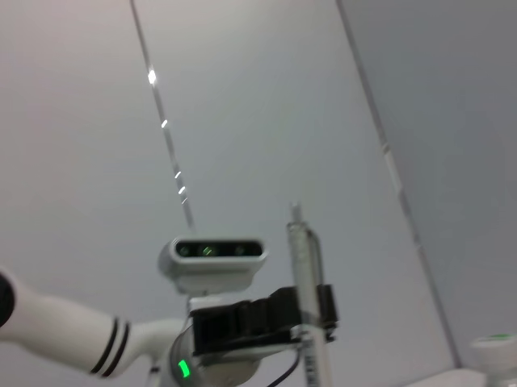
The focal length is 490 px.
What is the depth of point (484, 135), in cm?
69.1
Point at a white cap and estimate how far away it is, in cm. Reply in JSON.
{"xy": [496, 351], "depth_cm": 32.4}
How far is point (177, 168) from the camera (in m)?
0.861
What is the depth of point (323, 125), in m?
0.926
